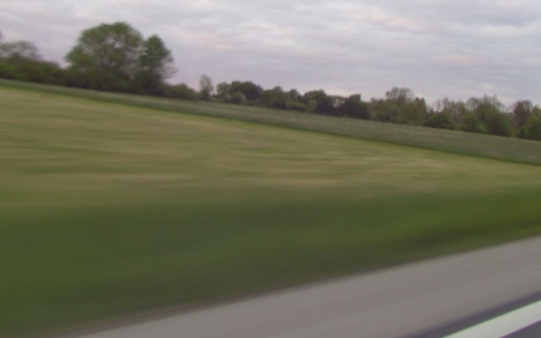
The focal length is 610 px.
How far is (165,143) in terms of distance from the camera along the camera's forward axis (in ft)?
91.9

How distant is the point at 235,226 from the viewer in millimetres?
8654

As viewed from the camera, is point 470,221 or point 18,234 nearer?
point 18,234

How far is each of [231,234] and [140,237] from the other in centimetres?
119

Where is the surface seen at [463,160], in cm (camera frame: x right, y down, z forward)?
(1135, -48, 3665)

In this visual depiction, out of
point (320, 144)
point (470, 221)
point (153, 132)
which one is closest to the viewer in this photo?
point (470, 221)

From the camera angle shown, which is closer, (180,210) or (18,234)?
(18,234)

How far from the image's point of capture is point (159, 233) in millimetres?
8005

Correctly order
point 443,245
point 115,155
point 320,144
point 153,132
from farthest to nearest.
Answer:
point 320,144, point 153,132, point 115,155, point 443,245

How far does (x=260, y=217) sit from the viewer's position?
925cm

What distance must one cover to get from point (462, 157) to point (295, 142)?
11458 mm

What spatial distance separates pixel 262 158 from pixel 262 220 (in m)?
16.7

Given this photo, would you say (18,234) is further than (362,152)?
No

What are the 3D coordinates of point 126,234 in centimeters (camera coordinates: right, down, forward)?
(-190, 83, 800)

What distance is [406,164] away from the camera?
2984cm

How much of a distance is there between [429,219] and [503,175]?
815 inches

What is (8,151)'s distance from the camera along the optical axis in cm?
1760

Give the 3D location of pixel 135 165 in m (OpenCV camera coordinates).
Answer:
(-4.01, -0.08, 17.97)

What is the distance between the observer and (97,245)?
7.31 m

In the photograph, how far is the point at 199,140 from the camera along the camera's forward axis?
1237 inches

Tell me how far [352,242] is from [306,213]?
1582mm

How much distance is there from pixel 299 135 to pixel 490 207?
31179mm

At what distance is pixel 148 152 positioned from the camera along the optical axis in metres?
22.9
